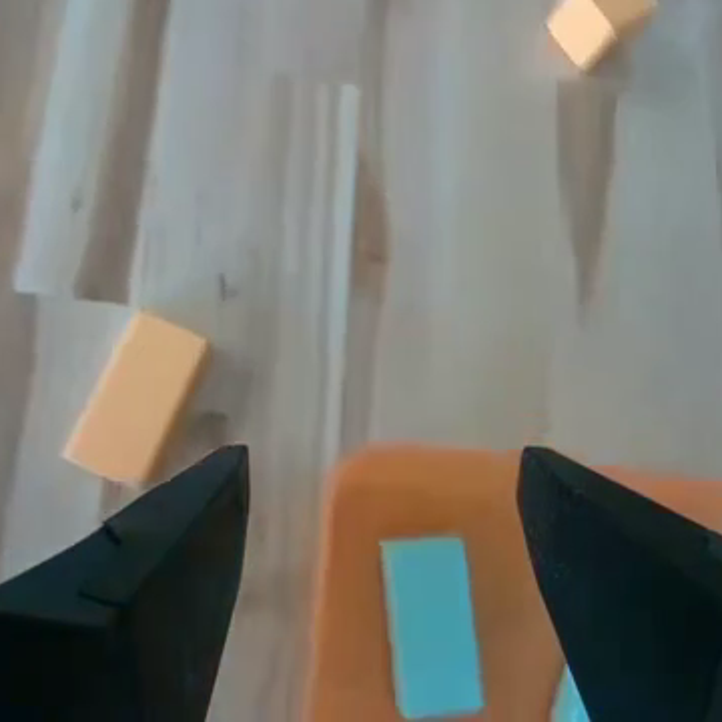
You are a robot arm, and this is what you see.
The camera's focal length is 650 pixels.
If the robot collected items in top-down order as shown in the photo, which of the teal block seen at 426,570 or the tan block seen at 137,402 would be collected earlier? The tan block
Splitting the picture with one vertical line so the tan block seen at 137,402 and the teal block seen at 426,570 land on different sides, which side gets the teal block seen at 426,570: right or left? Right
